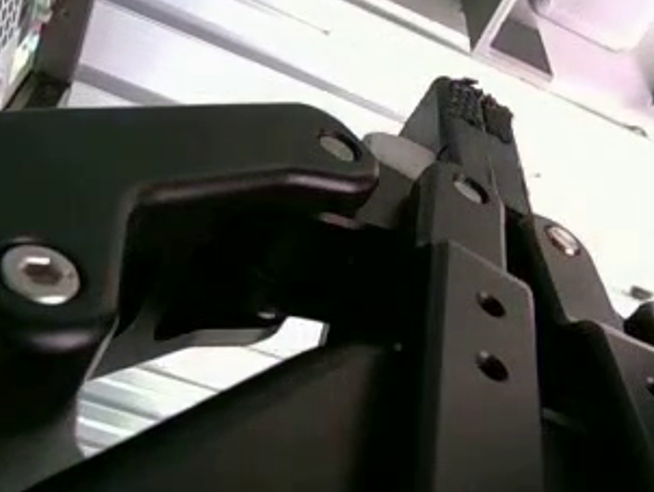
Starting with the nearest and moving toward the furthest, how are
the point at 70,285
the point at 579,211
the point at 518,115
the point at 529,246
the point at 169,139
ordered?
the point at 70,285 < the point at 169,139 < the point at 529,246 < the point at 518,115 < the point at 579,211

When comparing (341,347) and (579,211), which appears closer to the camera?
(341,347)

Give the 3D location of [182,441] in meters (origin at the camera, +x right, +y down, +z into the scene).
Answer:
(-0.012, 0.017, 0.074)

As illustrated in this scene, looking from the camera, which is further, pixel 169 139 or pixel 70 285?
pixel 169 139

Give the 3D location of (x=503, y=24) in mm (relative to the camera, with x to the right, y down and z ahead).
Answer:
(68, -85, 332)

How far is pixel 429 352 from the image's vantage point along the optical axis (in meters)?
0.088

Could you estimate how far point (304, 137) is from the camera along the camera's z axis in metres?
0.117

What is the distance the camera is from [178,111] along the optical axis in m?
0.109

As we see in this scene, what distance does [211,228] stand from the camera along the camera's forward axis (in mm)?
105

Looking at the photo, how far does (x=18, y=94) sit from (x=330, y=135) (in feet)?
0.811

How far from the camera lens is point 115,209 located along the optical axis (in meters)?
0.088

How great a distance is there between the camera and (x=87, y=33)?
359 millimetres

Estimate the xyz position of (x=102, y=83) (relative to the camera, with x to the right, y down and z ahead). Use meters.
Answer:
(-0.093, -0.068, 0.373)

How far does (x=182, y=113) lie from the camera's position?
4.31 inches

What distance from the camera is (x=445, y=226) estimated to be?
116 millimetres

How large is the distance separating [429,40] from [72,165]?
0.929 feet

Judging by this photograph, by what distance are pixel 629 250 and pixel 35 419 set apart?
1.251ft

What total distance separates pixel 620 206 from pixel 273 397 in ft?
1.151

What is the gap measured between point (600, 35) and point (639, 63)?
0.556 feet

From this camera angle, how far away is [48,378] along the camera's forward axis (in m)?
0.074

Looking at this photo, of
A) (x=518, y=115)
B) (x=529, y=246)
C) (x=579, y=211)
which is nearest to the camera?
(x=529, y=246)

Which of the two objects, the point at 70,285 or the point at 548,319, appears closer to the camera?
the point at 70,285
